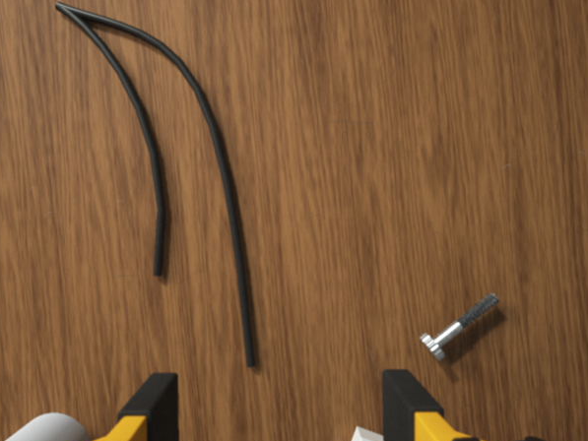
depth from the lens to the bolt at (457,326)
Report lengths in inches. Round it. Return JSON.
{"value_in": 7}
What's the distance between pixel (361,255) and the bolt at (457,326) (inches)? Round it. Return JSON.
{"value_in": 2}
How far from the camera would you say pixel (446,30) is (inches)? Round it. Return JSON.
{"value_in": 8}
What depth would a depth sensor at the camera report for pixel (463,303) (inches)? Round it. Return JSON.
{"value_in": 8}
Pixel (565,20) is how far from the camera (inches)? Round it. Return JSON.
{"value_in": 8}
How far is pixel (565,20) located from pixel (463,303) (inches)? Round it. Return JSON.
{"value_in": 6}
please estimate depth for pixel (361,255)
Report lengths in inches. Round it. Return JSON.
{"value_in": 8}
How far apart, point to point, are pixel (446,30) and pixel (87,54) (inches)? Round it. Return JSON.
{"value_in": 8}
